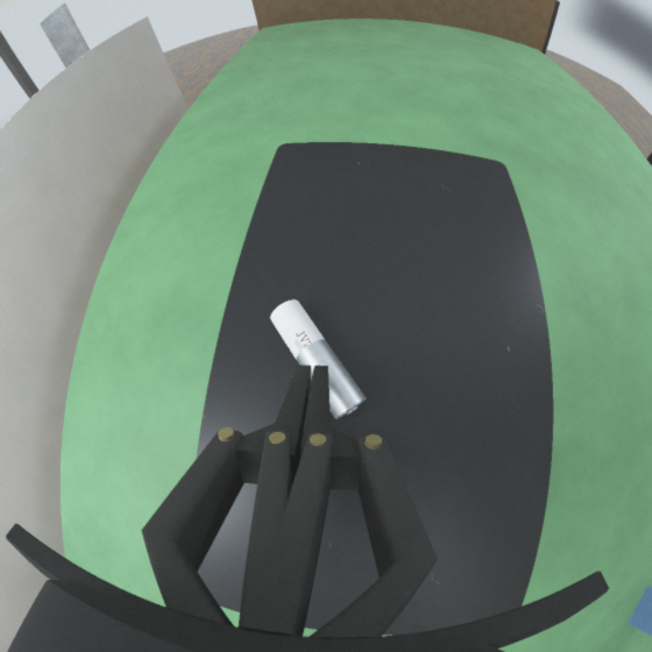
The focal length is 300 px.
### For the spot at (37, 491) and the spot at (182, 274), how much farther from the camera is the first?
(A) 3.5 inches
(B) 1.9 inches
A

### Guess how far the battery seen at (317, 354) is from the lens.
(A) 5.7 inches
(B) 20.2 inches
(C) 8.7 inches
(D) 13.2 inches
A

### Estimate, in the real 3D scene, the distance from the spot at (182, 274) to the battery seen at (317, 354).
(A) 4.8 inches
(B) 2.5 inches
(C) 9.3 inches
A

